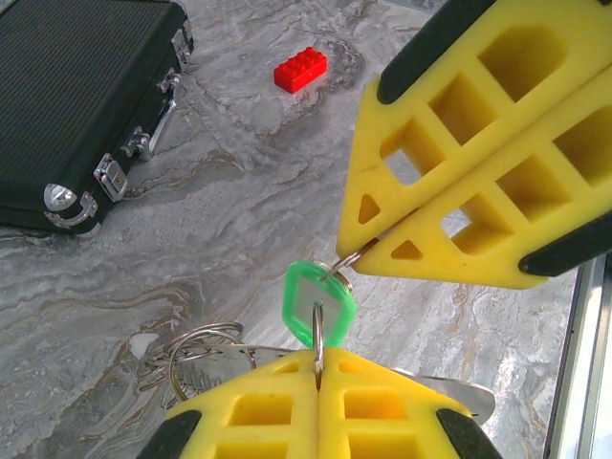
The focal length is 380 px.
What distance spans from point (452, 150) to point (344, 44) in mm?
502

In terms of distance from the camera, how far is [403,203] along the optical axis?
0.076 meters

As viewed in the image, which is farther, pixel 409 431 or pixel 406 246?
pixel 406 246

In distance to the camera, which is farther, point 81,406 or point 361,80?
point 361,80

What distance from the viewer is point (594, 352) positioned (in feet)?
0.965

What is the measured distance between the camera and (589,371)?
286 millimetres

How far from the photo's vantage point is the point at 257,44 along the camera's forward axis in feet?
1.661

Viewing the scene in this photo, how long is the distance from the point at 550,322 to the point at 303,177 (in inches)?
10.01

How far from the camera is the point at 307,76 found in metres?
0.454

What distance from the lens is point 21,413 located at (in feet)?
0.862

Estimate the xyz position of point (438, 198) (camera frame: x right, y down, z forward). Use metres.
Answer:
(0.025, -0.006, 0.074)

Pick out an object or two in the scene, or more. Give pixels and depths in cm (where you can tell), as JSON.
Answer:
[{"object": "green key", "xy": [320, 304]}, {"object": "bench", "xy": [229, 220], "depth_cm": 35.3}]

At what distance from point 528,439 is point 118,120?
41.7 cm

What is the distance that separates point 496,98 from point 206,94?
17.30 inches

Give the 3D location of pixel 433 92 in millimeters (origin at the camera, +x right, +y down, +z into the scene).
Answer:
(23, -25, 68)

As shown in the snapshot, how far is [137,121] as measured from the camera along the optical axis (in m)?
0.366

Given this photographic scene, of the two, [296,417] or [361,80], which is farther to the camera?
[361,80]

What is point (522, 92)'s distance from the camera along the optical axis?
0.071 metres
